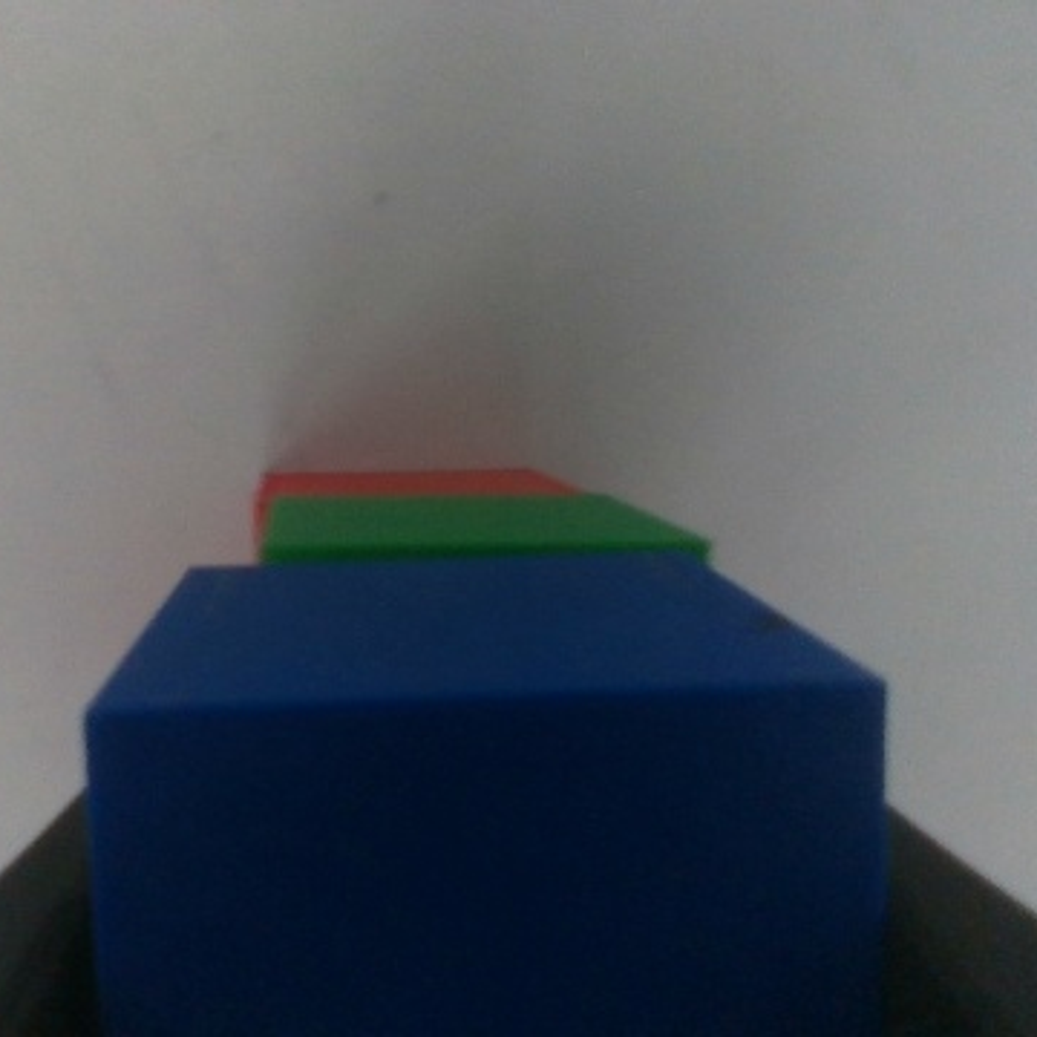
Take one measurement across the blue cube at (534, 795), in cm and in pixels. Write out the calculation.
Real size: about 5.5 cm
Edge pixels: (90, 795), (882, 795)
Size in the image = 882 - 90 = 792 px
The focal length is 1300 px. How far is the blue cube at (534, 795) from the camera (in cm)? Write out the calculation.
Distance from the camera = focal length * real size / size in the image = 1300 * 5.5 / 792 = 9.0 cm
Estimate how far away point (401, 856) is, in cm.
8.7
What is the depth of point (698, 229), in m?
0.239
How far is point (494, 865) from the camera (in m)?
0.088
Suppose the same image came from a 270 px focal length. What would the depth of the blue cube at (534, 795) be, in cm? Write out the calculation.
Distance from the camera = focal length * real size / size in the image = 270 * 5.5 / 792 = 1.9 cm
